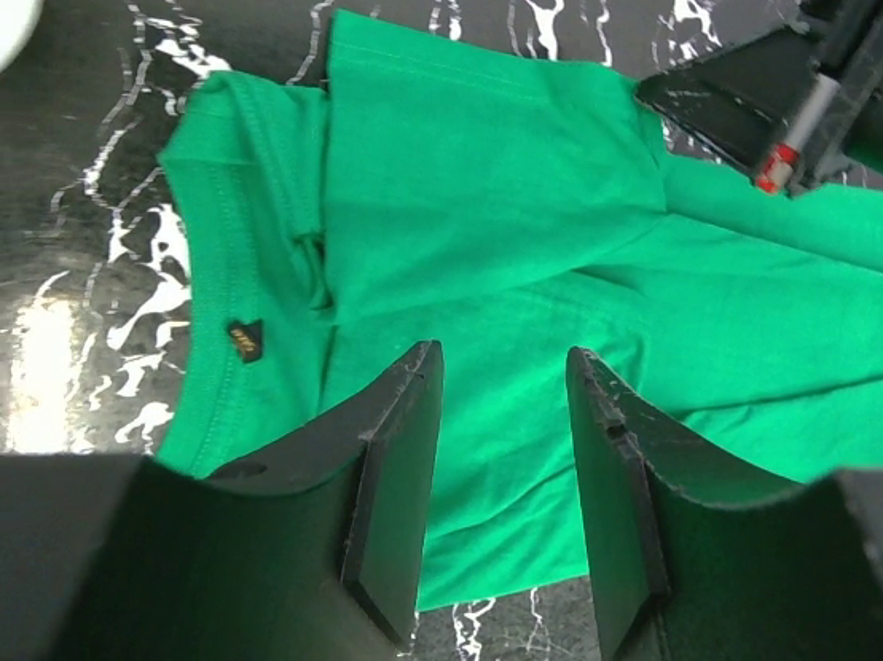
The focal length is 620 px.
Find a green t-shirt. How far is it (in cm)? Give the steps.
Location: (486, 203)
Opposite edges: (515, 589), (622, 77)
Size in pixels = √((622 - 515)² + (589 - 77)²) = 523 px
Actual size ≈ 27.0 cm
Depth = focal length · actual size / size in pixels = 620 · 27.0 / 523 = 32.0 cm
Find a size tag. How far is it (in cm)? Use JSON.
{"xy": [246, 335], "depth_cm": 25.5}
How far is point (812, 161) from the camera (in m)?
0.24
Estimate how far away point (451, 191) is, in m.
0.29
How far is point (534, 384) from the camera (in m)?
0.32
